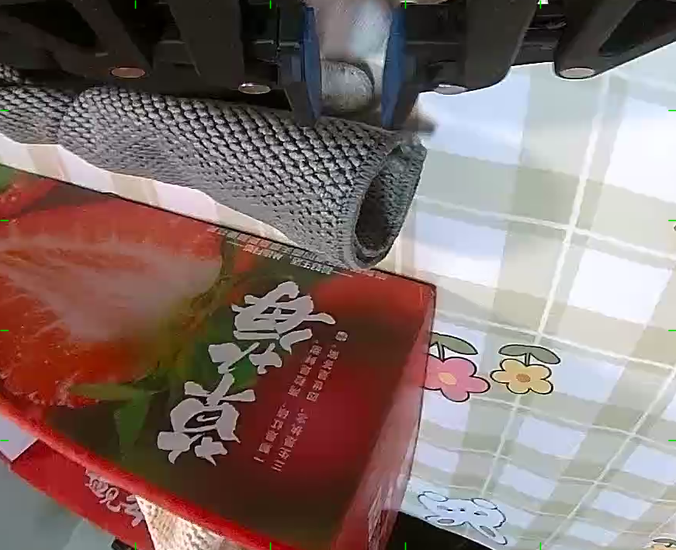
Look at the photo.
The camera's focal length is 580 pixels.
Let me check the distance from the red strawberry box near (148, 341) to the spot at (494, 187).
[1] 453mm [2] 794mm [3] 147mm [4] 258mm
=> [3] 147mm
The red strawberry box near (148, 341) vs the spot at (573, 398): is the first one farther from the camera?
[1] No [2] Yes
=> [1] No
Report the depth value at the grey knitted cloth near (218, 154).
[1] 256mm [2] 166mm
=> [2] 166mm
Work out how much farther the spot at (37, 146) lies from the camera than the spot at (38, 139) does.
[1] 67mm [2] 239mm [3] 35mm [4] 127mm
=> [1] 67mm
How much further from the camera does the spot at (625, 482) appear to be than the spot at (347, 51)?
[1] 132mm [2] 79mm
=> [1] 132mm
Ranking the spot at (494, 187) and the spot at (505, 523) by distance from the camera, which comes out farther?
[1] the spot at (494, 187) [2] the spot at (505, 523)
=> [2] the spot at (505, 523)
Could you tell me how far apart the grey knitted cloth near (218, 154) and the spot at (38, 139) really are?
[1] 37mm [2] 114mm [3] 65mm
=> [2] 114mm
